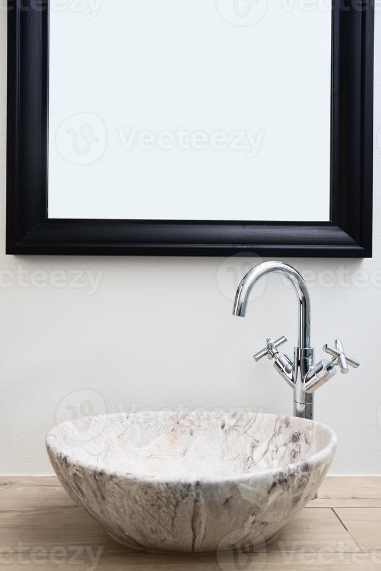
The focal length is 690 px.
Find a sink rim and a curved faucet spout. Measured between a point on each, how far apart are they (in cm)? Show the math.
Sink rim: pixel (191, 479), depth: about 84.9 cm
Curved faucet spout: pixel (297, 287), depth: about 111.5 cm
Gap across the image: about 29.1 cm
Depth gap = 111.5 - 84.9 = 26.6 cm
Distance = sqrt(gap across the image^2 + depth gap^2) = sqrt(29.1^2 + 26.6^2) = 39.4 cm
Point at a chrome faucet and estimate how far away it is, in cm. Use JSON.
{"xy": [303, 350], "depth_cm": 112.1}
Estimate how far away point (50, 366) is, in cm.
122.5
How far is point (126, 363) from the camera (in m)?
1.225
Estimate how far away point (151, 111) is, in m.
1.230
